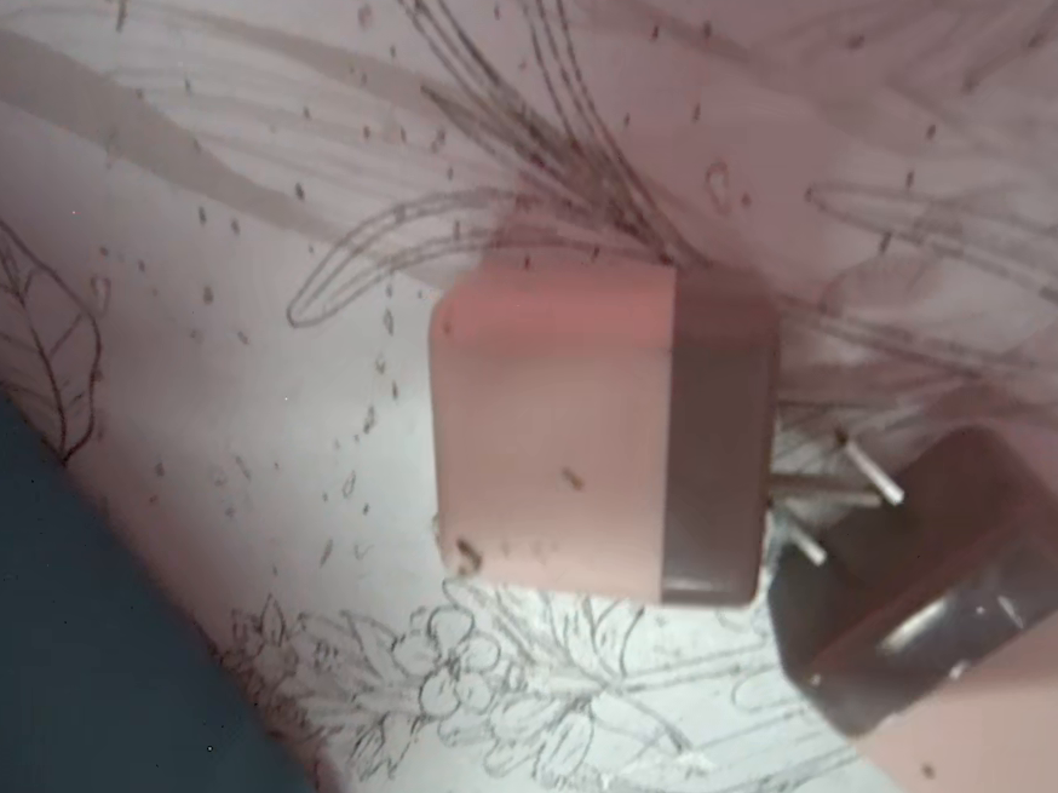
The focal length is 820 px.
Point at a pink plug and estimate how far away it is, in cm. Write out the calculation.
Location: (563, 429)
Edges: (432, 416), (771, 441)
Size in pixels = √((771 − 432)² + (441 − 416)²) = 340 px
Real size ≈ 4.4 cm
Depth = focal length × real size / size in pixels = 820 × 4.4 / 340 = 10.6 cm
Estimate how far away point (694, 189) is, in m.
0.118
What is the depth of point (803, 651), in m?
0.112
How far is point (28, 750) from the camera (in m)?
0.115
